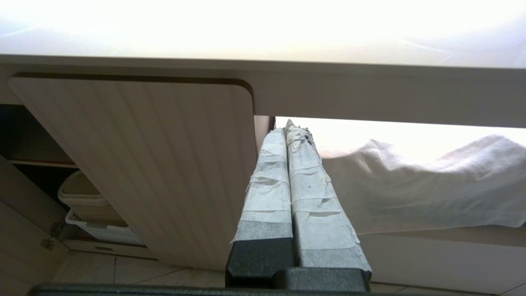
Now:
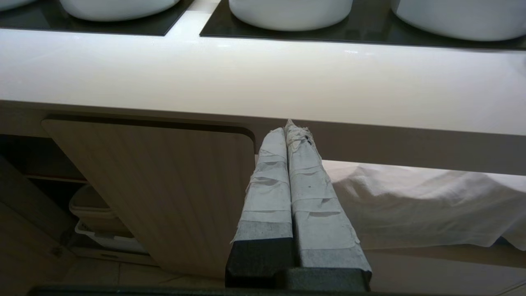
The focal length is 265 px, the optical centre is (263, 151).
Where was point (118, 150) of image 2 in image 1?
[98, 114]
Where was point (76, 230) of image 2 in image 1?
[67, 220]
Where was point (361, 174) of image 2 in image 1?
[374, 147]
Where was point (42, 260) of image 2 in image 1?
[32, 253]
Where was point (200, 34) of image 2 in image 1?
out of view
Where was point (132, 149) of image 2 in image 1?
[113, 112]
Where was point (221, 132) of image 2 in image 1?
[214, 83]
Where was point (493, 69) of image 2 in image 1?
out of view
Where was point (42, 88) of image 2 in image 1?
[4, 39]
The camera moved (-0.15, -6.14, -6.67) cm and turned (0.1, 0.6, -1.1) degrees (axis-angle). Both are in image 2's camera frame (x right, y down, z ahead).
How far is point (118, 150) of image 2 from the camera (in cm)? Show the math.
Same point in image 1: (98, 114)
Lens distortion: small
With the camera's turn undone = (98, 114) rotated by (-0.1, -0.6, 1.1) degrees = (95, 111)
Shift in y = 111 - 150 = -39 px
Pixels from centre = 111 - 151 = -40 px
Depth = (focal length * move down - pixels from centre * move ahead) / shift = (265 * (-6.14) - (-40) * (-6.67)) / (-39) = (-1627.1 - 266.8) / (-39) = -1893.9 / (-39) = 48.6 cm
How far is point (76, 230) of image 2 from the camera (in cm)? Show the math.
Same point in image 1: (67, 220)
Lens distortion: small
With the camera's turn undone = (67, 220) rotated by (-0.1, -0.6, 1.1) degrees = (61, 217)
Shift in x = 61 - 76 = -15 px
Pixels from centre = 61 - 263 = -202 px
Depth = (focal length * move right - pixels from centre * move ahead) / shift = (265 * (-0.15) - (-202) * (-6.67)) / (-15) = (-39.75 - 1347.34) / (-15) = -1387.09 / (-15) = 92.5 cm
